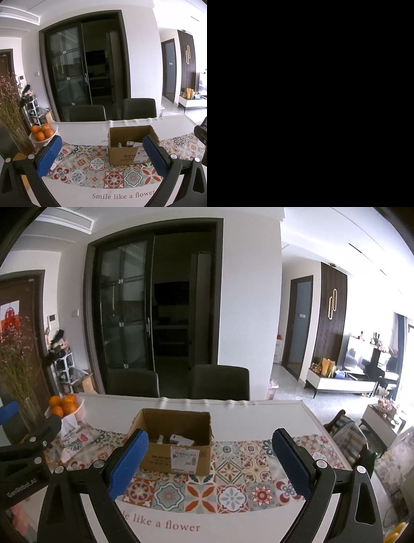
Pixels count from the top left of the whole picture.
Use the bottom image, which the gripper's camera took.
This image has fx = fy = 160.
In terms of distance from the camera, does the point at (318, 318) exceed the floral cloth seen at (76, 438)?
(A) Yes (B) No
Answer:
A
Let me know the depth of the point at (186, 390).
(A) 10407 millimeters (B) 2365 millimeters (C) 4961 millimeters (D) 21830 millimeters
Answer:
B
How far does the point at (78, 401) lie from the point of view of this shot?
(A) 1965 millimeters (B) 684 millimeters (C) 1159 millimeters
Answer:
B
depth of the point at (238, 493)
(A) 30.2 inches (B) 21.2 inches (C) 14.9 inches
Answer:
C
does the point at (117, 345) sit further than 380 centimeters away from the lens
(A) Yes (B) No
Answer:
B
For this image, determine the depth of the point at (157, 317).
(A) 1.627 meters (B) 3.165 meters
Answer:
B
